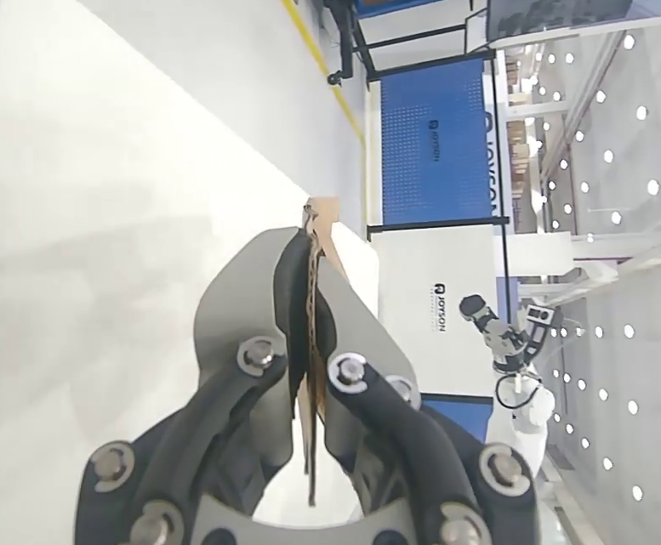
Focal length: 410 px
**Question:** What's nearer the camera in this picture, the spot at pixel column 407, row 122 or the spot at pixel column 47, row 529?
(A) the spot at pixel column 47, row 529
(B) the spot at pixel column 407, row 122
**Answer:** A

**Question:** which of the spot at pixel column 482, row 44 and the spot at pixel column 641, row 310 does the camera see from farther away
(A) the spot at pixel column 482, row 44
(B) the spot at pixel column 641, row 310
**Answer:** B

**Question:** how about the spot at pixel column 438, row 133, is it farther than 9 feet from the camera
(A) No
(B) Yes
**Answer:** B

**Question:** Estimate depth: the spot at pixel column 463, row 109.
(A) 11.9 feet
(B) 23.5 feet
(C) 6.1 feet
**Answer:** A

**Question:** camera to the spot at pixel column 468, row 154 distance pls
(A) 11.7 feet
(B) 6.3 feet
**Answer:** A

